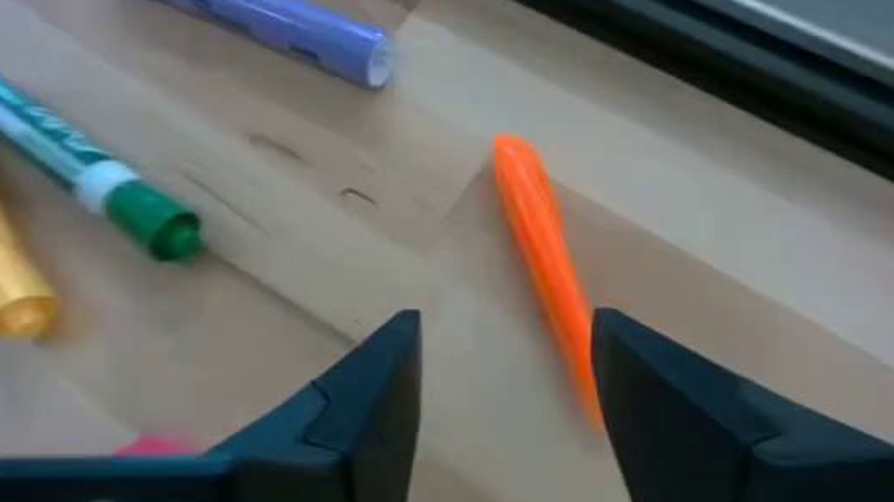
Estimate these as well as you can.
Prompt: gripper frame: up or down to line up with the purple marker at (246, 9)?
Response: up

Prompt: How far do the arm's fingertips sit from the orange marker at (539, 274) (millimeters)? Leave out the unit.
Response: 56

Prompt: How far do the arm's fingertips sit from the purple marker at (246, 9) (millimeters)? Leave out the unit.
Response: 150

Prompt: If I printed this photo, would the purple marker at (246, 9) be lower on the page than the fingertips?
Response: no

